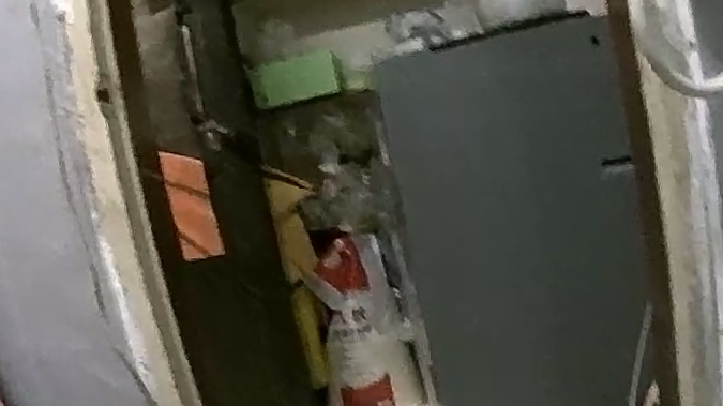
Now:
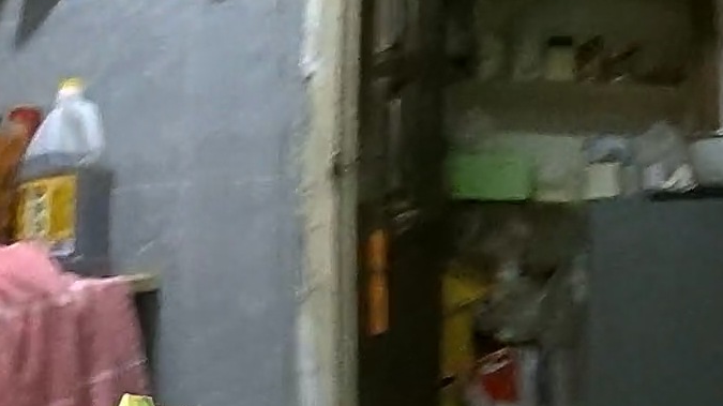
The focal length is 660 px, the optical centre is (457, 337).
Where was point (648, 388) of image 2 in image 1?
[474, 234]
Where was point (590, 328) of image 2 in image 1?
[401, 188]
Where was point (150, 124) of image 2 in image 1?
out of view
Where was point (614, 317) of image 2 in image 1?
[422, 172]
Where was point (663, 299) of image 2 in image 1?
[468, 143]
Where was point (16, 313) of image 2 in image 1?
out of view
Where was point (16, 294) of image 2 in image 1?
out of view
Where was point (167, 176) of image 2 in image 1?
out of view
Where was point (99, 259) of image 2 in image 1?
out of view
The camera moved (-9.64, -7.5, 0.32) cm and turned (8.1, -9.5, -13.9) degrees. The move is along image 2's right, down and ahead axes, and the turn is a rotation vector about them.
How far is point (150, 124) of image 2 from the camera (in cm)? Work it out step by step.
Same point in image 1: out of view, so can't triangulate
Estimated depth ≈ 78.2 cm
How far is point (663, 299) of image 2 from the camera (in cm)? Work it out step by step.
Same point in image 1: (468, 143)
Lens distortion: too large to triangulate
Estimated depth ≈ 109.8 cm
